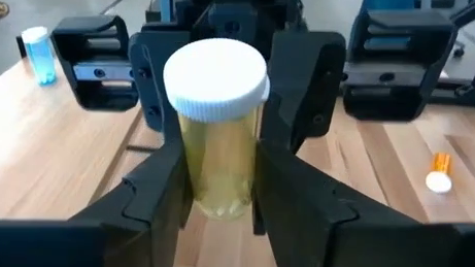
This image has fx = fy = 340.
<question>For a straight-on approach to the yellow bottle at (215, 70), what lateral and vertical repositioning does the gripper need first?</question>
<answer>5 mm to the left; 33 mm up.</answer>
